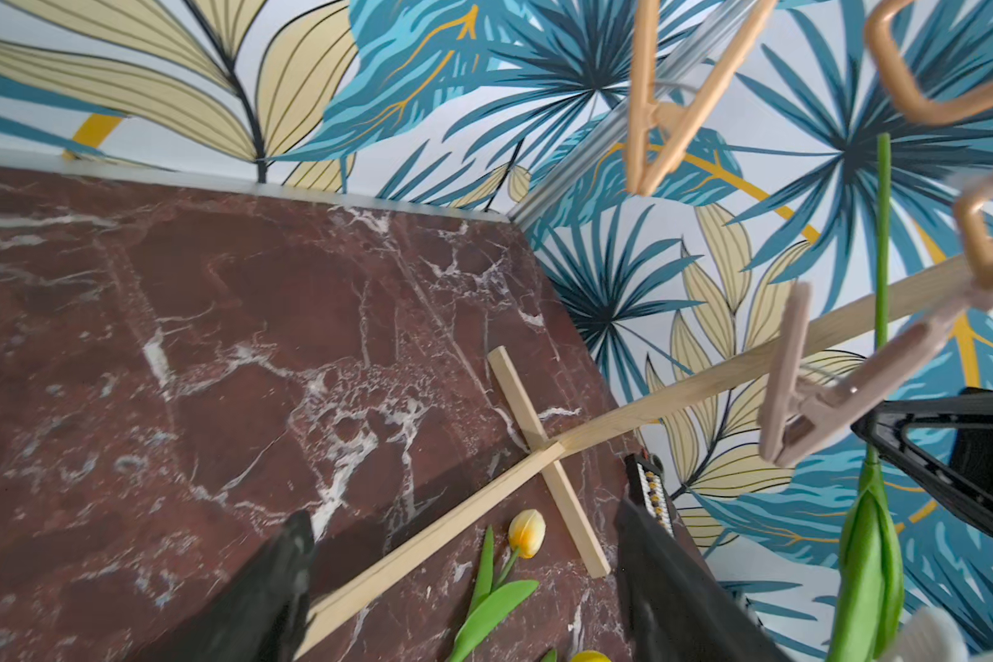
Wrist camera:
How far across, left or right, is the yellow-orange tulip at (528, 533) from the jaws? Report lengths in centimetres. 6 cm right
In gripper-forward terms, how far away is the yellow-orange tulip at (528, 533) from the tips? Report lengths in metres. Approx. 0.21 m
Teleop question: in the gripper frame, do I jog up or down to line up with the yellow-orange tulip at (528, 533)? Down
